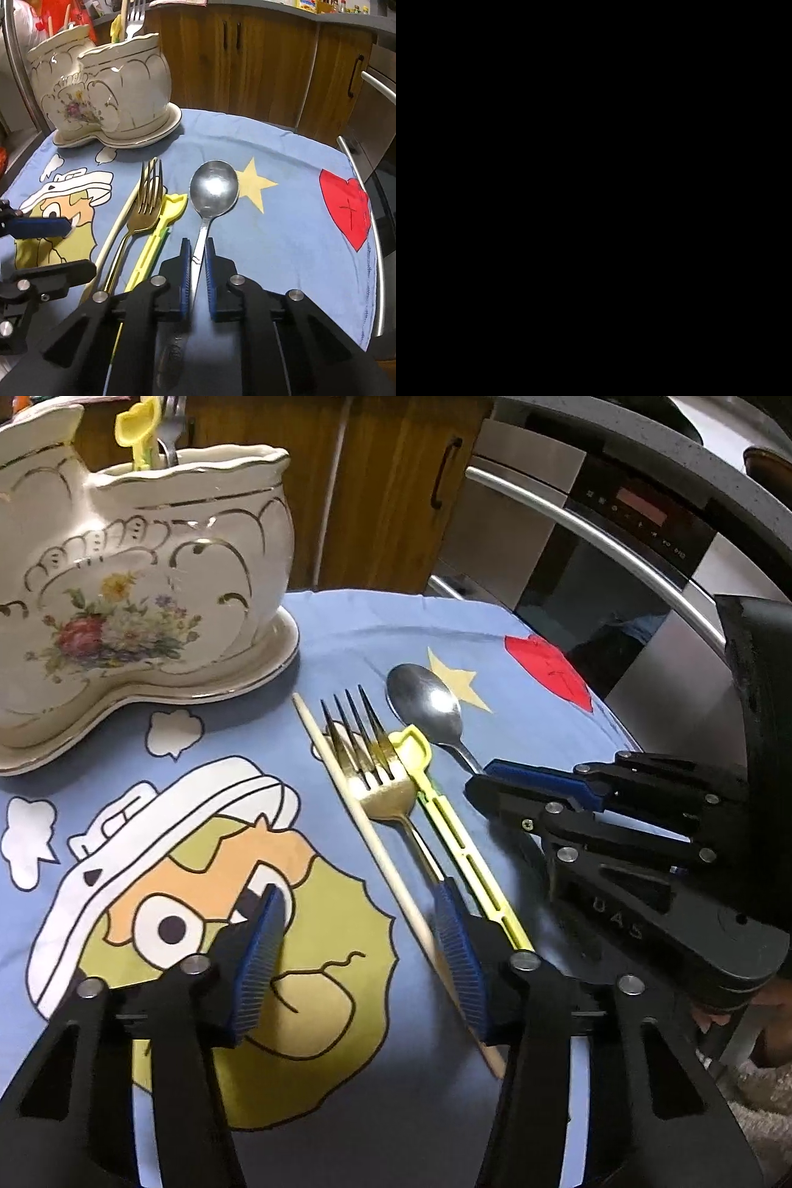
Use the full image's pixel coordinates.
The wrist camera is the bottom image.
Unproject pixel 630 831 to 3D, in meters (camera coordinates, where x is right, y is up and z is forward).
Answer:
(0.081, -0.013, 0.110)

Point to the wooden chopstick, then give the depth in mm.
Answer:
(362, 822), 151 mm

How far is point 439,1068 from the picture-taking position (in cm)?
10.7

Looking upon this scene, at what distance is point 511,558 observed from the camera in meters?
0.47

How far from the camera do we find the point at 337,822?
15.0 centimetres

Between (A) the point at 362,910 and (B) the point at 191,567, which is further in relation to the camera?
(A) the point at 362,910

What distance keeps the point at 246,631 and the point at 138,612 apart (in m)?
0.05

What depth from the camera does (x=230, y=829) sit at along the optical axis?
13.7cm

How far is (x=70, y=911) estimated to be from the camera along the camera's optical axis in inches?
3.77

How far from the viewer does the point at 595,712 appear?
25.1 centimetres

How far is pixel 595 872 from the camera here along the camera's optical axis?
3.97 inches

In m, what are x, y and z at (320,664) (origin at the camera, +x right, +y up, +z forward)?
(-0.041, 0.070, 0.194)

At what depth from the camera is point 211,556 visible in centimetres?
9.6

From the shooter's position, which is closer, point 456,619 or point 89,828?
point 89,828

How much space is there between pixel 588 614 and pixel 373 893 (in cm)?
46.4

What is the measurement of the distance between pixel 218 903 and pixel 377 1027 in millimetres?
72

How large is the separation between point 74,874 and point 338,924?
0.355ft

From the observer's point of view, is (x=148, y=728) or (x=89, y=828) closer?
(x=89, y=828)
